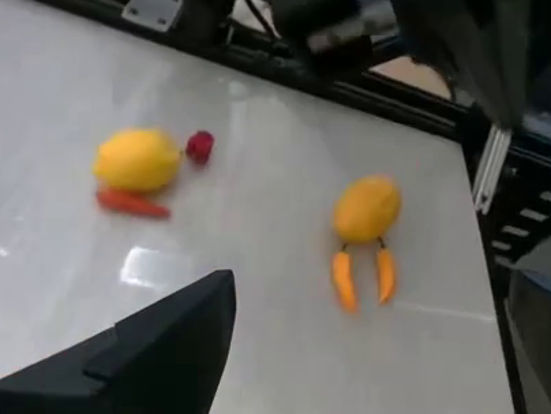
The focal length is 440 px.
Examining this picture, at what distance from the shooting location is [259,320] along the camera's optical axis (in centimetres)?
35.1

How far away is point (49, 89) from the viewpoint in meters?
0.444

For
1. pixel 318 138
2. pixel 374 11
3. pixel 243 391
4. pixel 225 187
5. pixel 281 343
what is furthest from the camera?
pixel 318 138

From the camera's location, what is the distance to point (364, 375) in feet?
1.123

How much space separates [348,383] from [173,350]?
0.952 feet

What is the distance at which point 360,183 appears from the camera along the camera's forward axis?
40.4cm

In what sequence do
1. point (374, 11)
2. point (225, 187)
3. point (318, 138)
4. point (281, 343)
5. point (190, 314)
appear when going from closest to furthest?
point (190, 314) < point (374, 11) < point (281, 343) < point (225, 187) < point (318, 138)

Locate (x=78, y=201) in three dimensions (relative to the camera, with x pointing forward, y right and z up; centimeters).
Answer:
(37.7, -15.7, 0.4)

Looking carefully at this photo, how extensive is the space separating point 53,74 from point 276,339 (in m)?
0.332

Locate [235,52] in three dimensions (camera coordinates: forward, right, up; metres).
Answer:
(0.534, -0.045, 0.181)

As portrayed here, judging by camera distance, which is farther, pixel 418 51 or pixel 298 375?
pixel 298 375

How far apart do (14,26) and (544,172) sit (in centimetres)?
65.5

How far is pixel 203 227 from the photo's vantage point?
392 mm

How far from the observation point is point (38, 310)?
0.319 meters

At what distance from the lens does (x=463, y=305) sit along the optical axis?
40.7 cm

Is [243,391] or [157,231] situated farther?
[157,231]

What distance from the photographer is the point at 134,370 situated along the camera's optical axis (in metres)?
0.068

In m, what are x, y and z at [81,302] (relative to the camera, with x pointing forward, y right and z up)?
(0.328, -0.136, -0.068)

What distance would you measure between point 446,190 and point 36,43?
0.462 meters

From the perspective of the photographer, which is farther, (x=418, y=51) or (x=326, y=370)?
(x=326, y=370)

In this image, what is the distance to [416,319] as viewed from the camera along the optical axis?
15.16 inches

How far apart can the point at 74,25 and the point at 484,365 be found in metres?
0.540

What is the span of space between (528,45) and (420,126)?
398mm
